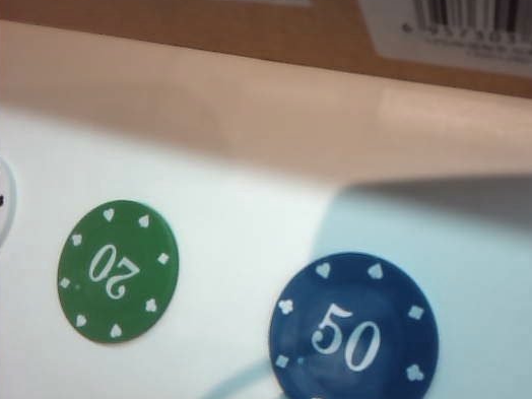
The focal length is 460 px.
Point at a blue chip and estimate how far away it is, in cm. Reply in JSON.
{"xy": [352, 339], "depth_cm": 10.3}
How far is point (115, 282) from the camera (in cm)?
12.4
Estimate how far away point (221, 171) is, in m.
0.121
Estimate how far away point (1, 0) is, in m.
0.138
